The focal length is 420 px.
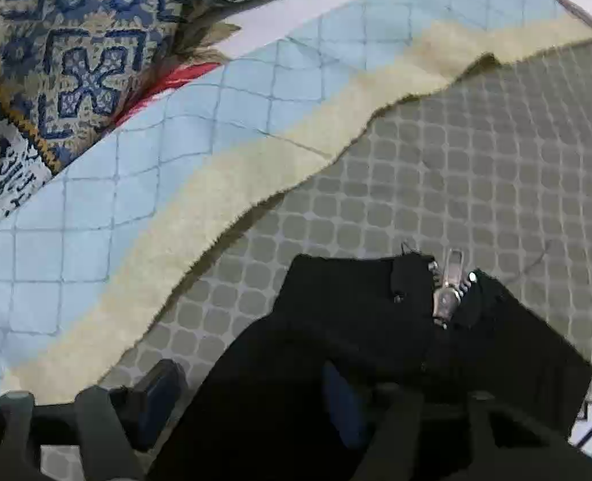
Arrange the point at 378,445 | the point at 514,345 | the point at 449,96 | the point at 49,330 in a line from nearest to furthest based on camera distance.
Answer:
the point at 378,445 < the point at 514,345 < the point at 49,330 < the point at 449,96

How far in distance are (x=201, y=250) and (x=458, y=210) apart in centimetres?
9.6

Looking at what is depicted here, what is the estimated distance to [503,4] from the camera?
0.199 m

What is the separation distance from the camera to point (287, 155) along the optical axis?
17.0 cm

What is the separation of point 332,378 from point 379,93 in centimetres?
12.8

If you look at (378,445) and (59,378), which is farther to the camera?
(59,378)

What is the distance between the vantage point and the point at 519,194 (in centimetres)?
14.9

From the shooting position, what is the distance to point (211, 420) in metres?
0.119

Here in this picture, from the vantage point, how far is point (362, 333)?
0.126 meters

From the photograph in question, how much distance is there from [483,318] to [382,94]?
0.106 metres

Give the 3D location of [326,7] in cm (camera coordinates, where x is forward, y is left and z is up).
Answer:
(20.9, -1.9, 12.7)

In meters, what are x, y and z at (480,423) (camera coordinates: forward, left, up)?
(0.074, -0.038, -0.035)

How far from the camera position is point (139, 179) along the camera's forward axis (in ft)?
0.550

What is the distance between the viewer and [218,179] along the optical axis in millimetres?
168

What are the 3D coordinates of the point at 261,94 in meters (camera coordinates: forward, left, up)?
(0.186, 0.015, 0.067)

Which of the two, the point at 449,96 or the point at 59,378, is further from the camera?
the point at 449,96

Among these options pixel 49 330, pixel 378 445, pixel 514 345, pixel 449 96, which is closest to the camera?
pixel 378 445

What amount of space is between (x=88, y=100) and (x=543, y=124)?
22.1cm

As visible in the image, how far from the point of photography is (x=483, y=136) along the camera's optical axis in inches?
6.44

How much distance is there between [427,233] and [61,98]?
19.8 cm

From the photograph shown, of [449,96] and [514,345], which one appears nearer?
[514,345]

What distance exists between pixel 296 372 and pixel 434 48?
16.1cm

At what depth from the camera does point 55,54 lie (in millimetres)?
200
